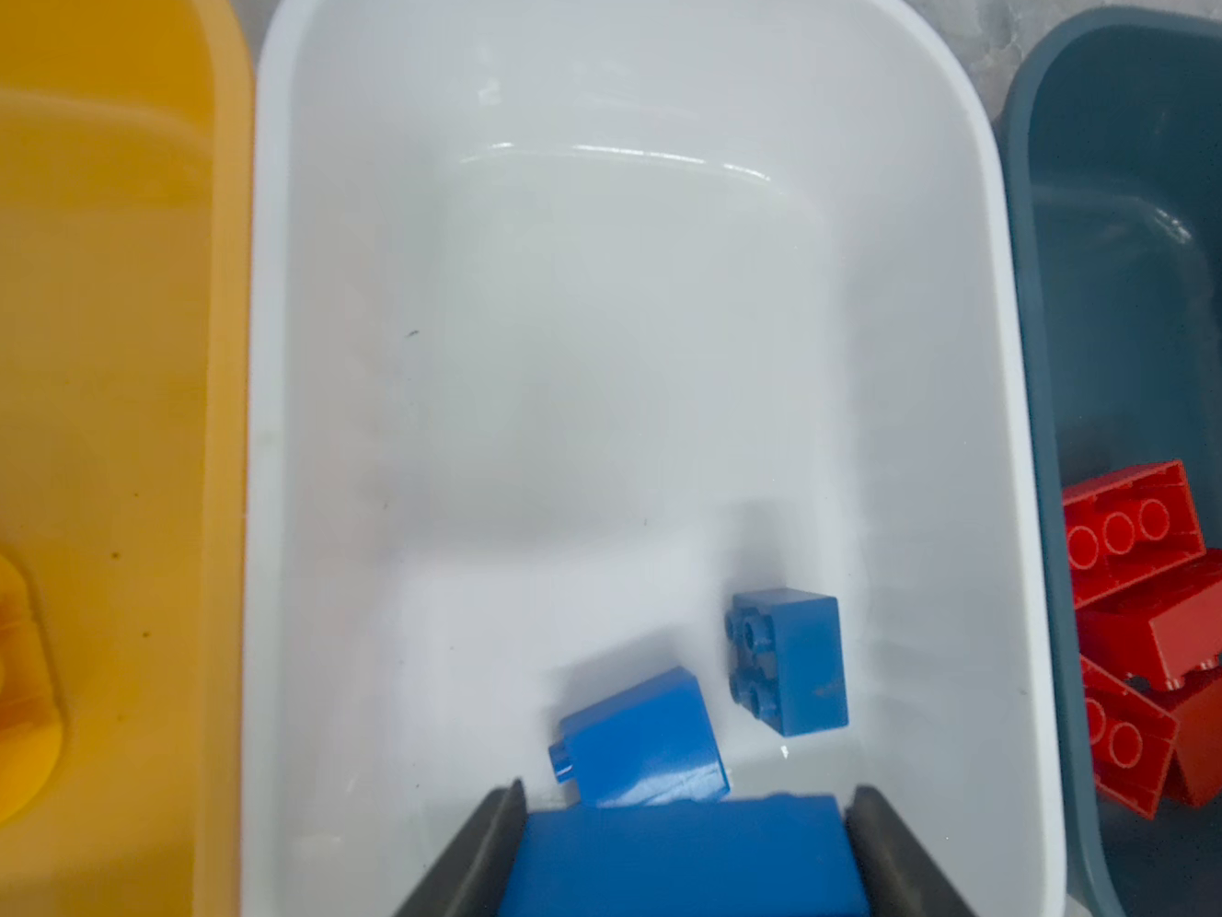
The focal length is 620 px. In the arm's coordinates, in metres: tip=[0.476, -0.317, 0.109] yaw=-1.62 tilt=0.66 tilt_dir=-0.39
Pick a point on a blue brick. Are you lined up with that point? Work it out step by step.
Blue brick: at (634, 748)
Going straight down, the gripper lands at: (679, 824)
Error right in the image: about 0.006 m, after correcting for the viewing angle (in raw pixels, the point is left of the landing spot)
Error up in the image: about -0.009 m, after correcting for the viewing angle (in raw pixels, the point is above the landing spot)
Image right, in the arm's axes = (cos(yaw), sin(yaw)) = (cos(-1.62), sin(-1.62)) = (-0.049, -0.999)
Image up, in the arm's axes = (-sin(yaw), cos(yaw)) = (0.999, -0.049)
Move = error right * image right + error up * image up = 0.006 * (-0.049, -0.999) + (-0.009) * (0.999, -0.049) = (-0.009, -0.006) m
New position = tip + move = (0.476, -0.317) + (-0.009, -0.006) = (0.467, -0.323) m
Distance to move = sqrt((-0.009)^2 + (-0.006)^2) = 0.011 m
Lined up (within 0.02 m)? 0.011 < 0.02, so yes
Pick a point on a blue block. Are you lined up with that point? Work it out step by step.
Blue block: at (787, 676)
Going straight down, the gripper lands at: (679, 824)
Error right in the image: about 0.044 m
Error up in the image: about 0.010 m
Image right, in the arm's axes = (cos(yaw), sin(yaw)) = (cos(-1.62), sin(-1.62)) = (-0.049, -0.999)
Image up, in the arm's axes = (-sin(yaw), cos(yaw)) = (0.999, -0.049)
Move = error right * image right + error up * image up = 0.044 * (-0.049, -0.999) + 0.010 * (0.999, -0.049) = (0.008, -0.044) m
New position = tip + move = (0.476, -0.317) + (0.008, -0.044) = (0.484, -0.361) m
Distance to move = sqrt(0.008^2 + (-0.044)^2) = 0.045 m
Lined up (within 0.02 m)? 0.045 >= 0.02, so no
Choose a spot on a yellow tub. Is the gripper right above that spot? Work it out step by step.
Yellow tub: at (32, 63)
Going straight down, the gripper lands at: (679, 824)
Error right in the image: about -0.139 m
Error up in the image: about 0.148 m
Image right, in the arm's axes = (cos(yaw), sin(yaw)) = (cos(-1.62), sin(-1.62)) = (-0.049, -0.999)
Image up, in the arm's axes = (-sin(yaw), cos(yaw)) = (0.999, -0.049)
Move = error right * image right + error up * image up = -0.139 * (-0.049, -0.999) + 0.148 * (0.999, -0.049) = (0.155, 0.132) m
New position = tip + move = (0.476, -0.317) + (0.155, 0.132) = (0.631, -0.185) m
Distance to move = sqrt(0.155^2 + 0.132^2) = 0.204 m
Lined up (within 0.02 m)? 0.204 >= 0.02, so no
